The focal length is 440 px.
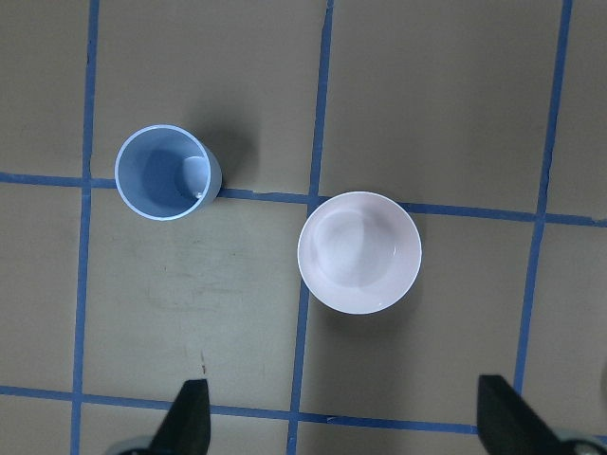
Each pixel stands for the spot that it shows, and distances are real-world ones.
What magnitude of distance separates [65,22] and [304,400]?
1.553 feet

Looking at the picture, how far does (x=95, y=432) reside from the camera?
0.488m

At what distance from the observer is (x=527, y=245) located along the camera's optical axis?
1.522 ft

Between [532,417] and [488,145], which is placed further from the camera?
[488,145]

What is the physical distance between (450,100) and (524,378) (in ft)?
1.015

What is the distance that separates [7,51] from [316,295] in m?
0.409

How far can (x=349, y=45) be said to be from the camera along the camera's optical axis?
449 mm

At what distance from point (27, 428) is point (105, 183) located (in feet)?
0.958

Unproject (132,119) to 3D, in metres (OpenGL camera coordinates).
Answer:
(-0.184, 0.112, -0.460)

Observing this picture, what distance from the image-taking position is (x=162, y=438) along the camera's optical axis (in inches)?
4.39

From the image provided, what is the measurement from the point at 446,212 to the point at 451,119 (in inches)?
3.80

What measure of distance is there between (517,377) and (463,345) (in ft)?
0.229

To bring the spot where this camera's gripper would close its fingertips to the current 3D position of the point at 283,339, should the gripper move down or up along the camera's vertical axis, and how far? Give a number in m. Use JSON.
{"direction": "down", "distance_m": 0.065}

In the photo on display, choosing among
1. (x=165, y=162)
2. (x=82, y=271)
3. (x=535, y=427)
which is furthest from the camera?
(x=82, y=271)

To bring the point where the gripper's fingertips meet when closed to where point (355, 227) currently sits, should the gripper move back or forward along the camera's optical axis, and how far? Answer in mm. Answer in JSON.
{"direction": "forward", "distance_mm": 301}

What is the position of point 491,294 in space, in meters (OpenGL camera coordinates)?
(0.197, -0.072, -0.469)

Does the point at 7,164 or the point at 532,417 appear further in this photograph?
the point at 7,164

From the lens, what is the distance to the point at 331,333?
1.559ft

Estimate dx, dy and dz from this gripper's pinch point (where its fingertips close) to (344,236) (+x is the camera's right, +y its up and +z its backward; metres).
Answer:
(0.027, 0.048, -0.302)

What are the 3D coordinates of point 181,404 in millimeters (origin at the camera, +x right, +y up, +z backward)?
(-37, -52, -127)

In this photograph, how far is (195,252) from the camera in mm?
470

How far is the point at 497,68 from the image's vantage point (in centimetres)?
44.9

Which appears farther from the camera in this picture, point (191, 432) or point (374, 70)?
point (374, 70)

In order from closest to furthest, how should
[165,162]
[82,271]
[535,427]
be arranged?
[535,427], [165,162], [82,271]

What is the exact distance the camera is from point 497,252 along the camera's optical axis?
465mm

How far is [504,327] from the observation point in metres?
0.472

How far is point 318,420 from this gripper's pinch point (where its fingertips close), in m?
0.359
